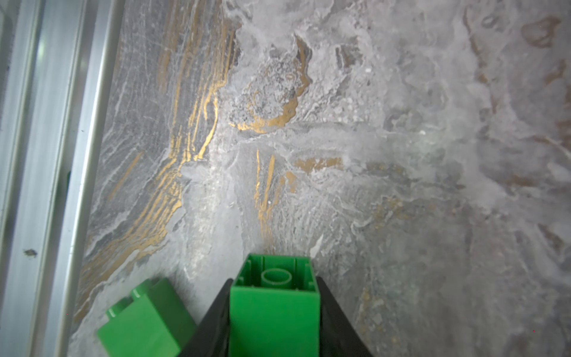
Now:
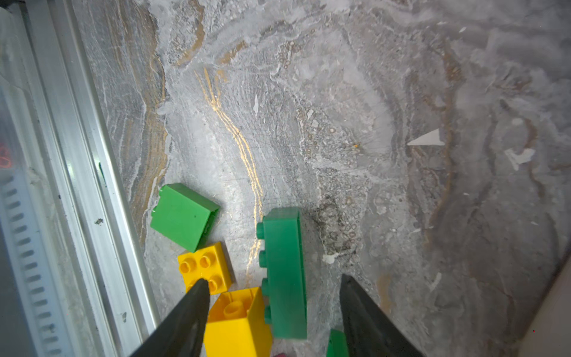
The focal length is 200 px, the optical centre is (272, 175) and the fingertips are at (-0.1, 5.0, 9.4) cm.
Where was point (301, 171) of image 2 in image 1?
out of view
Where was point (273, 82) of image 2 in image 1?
[352, 235]
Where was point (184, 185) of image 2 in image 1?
[171, 284]
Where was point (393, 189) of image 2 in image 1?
out of view
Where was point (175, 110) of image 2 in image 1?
[207, 184]
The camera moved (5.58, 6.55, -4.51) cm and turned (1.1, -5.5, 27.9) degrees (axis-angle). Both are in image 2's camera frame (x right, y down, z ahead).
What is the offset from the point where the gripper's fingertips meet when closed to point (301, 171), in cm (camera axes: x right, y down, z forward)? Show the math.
In image 1: out of view, so can't triangulate
Depth: about 13.7 cm
Right of the camera = (x - centre x) * depth / focal length = (301 - 272) * 13.7 / 200 = 2.0 cm
Down from the camera = (y - centre y) * depth / focal length = (171 - 175) * 13.7 / 200 = -0.3 cm
From the fingertips = (right, down, depth) - fingertips = (2.0, -0.3, 13.7) - (-0.1, 5.0, 9.4) = (2.1, -5.3, 4.3) cm
Between the fingers? no
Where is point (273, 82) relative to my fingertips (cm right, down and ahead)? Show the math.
In image 1: (352, 235)
Lens distortion: small
Corrected for the turn = (352, 235) rotated by (-1.1, 5.5, -27.9) degrees = (396, 190)
Parallax in x = 396 - 273 = 123 px
Pixels from centre = 396 - 272 = 124 px
Depth = (focal length * move right - pixels from centre * move ahead) / parallax = (200 * 5.58 - 124 * (-4.51)) / 123 = (1116 - (-559.24)) / 123 = 1675.24 / 123 = 13.6 cm
Right of the camera: about 0.1 cm
Down from the camera: about -5.9 cm
From the fingertips = (right, down, depth) - fingertips = (0.1, -5.9, 13.6) - (-0.1, 5.0, 9.4) = (0.2, -10.9, 4.2) cm
Between the fingers? no
